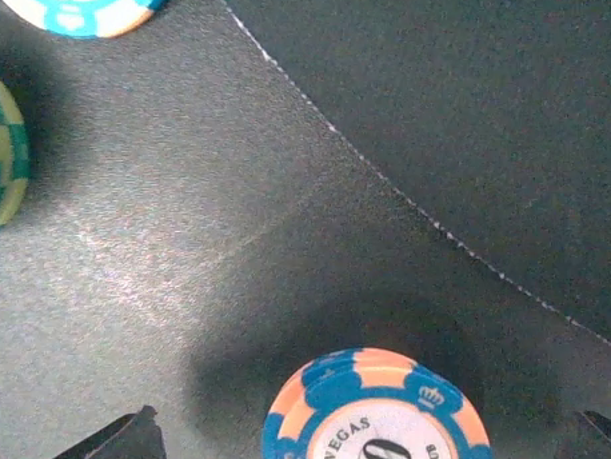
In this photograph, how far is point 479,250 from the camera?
0.091 metres

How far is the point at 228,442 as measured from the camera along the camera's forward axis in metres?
0.108

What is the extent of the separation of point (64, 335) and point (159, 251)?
28 mm

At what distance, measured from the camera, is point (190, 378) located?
107mm

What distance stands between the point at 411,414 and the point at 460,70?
0.060 m

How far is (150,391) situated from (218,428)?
0.053 feet

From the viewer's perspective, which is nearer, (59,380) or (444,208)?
(444,208)

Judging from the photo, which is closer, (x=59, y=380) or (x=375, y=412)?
(x=375, y=412)

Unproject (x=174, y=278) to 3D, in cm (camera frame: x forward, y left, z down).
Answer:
(10.4, 2.5, 1.0)

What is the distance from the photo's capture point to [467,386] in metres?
0.097

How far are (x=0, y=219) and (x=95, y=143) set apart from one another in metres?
0.023

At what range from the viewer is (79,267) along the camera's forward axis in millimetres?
107

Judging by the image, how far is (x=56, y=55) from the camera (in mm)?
100

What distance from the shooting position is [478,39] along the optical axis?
85 millimetres

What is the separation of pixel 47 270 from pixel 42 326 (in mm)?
12

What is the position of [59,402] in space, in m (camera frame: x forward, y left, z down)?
(0.113, 0.052, 0.037)

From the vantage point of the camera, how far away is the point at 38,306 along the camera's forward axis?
0.110m

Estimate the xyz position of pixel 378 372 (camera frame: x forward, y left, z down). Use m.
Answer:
(0.090, -0.013, 0.025)

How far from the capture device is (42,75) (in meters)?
0.101

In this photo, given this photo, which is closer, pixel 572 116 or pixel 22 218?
pixel 572 116
